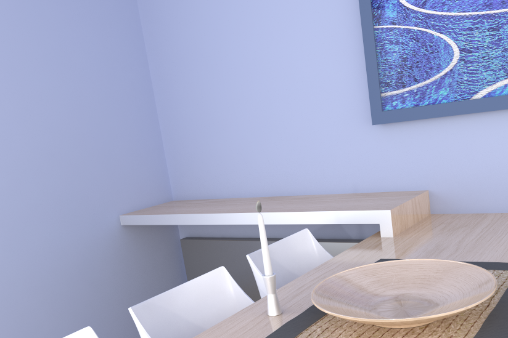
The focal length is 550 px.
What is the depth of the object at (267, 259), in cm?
161.4
